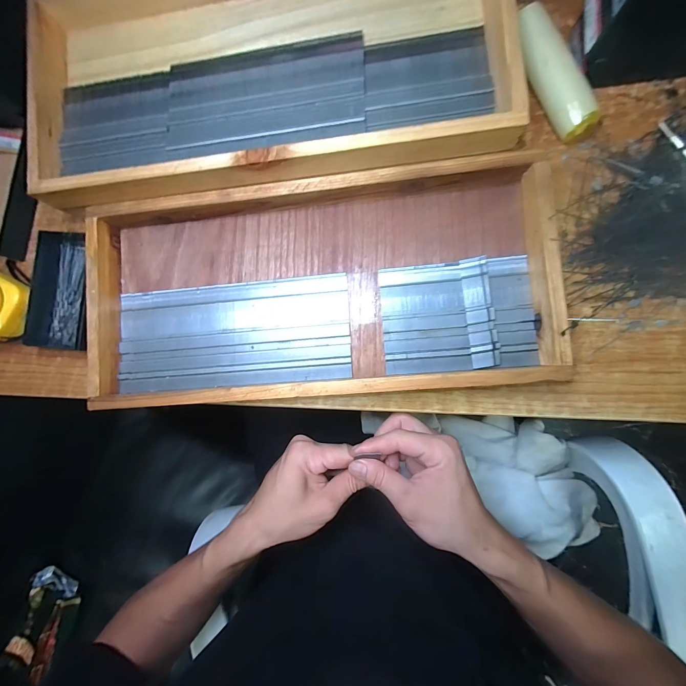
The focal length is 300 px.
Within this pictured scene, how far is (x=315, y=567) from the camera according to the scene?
31.0cm

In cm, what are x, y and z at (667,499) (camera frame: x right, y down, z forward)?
(36.4, 17.6, 33.4)

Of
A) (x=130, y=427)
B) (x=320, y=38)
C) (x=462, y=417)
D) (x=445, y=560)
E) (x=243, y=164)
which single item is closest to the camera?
(x=243, y=164)

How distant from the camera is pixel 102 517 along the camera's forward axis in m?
0.73

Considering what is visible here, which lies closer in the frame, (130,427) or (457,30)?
(457,30)

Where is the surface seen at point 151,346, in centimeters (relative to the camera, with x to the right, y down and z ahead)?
(-20.0, 0.3, 31.2)

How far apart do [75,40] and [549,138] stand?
1.604 feet

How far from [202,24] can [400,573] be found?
582mm

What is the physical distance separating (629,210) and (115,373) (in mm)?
515

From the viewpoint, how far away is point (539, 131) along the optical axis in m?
0.29

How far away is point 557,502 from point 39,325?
0.65 m

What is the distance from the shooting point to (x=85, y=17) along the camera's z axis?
301 millimetres

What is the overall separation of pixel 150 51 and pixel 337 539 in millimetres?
550

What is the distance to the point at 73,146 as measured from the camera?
0.950 feet

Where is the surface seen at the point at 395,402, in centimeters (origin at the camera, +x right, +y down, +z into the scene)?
(5.1, 5.7, 28.6)

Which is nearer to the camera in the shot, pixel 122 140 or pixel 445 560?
pixel 122 140

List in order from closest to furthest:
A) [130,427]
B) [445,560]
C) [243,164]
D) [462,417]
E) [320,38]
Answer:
[243,164] → [320,38] → [445,560] → [462,417] → [130,427]

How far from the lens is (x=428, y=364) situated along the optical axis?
0.28 metres

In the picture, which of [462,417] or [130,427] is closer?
[462,417]

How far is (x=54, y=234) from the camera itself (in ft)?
1.05

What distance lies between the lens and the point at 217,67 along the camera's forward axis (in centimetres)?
28.5

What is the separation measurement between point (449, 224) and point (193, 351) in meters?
0.29

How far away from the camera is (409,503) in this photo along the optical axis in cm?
24.8
